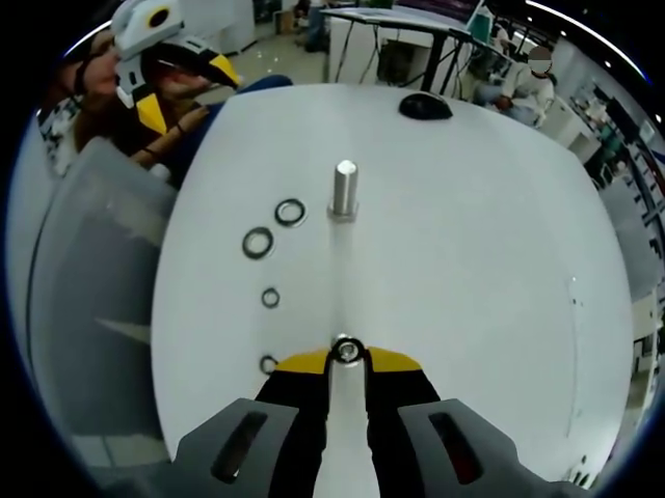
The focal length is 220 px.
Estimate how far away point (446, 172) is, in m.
0.265
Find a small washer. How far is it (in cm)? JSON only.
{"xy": [289, 222], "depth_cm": 22.5}
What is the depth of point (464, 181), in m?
0.262
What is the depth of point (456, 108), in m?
0.355
